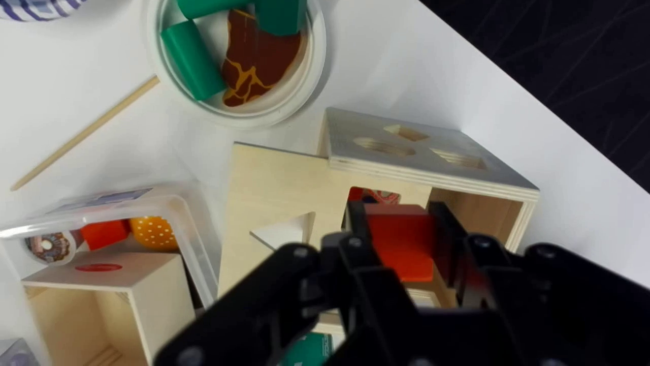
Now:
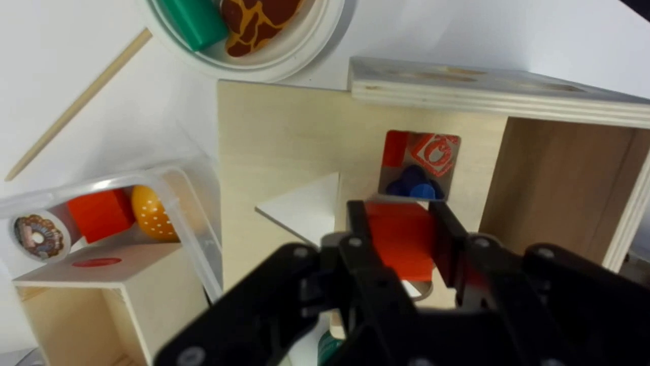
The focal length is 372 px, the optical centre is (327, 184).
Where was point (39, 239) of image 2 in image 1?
[48, 246]
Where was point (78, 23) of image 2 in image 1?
[95, 66]
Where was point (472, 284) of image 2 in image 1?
on the gripper
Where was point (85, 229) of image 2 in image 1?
[89, 238]
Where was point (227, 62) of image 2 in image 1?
[223, 110]
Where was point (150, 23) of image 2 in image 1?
[161, 75]
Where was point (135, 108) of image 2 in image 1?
[138, 137]
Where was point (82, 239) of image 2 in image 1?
[84, 246]
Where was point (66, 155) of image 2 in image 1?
[71, 172]
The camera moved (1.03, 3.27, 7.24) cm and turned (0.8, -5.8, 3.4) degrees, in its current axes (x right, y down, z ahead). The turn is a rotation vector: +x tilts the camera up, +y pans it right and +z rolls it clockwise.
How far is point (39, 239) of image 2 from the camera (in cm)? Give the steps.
Same point in image 1: (48, 246)
Lens distortion: small
Corrected for the turn = (48, 246) rotated by (-0.8, 5.8, -3.4) degrees = (106, 261)
Shift in x = 106 - 39 = 67 px
Pixels from centre = 106 - 327 = -221 px
Depth = (focal length * move right - pixels from centre * move ahead) / shift = (372 * 1.03 - (-221) * 7.24) / 67 = (383.16 - (-1600.04)) / 67 = 1983.2 / 67 = 29.6 cm
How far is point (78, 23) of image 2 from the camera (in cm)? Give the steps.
Same point in image 1: (95, 66)
Lens distortion: small
Corrected for the turn = (95, 66) rotated by (-0.8, 5.8, -3.4) degrees = (139, 90)
Shift in y = 90 - 23 = 67 px
Pixels from centre = 90 - 184 = -94 px
Depth = (focal length * move down - pixels from centre * move ahead) / shift = (372 * 3.27 - (-94) * 7.24) / 67 = (1216.44 - (-680.56)) / 67 = 1897 / 67 = 28.3 cm
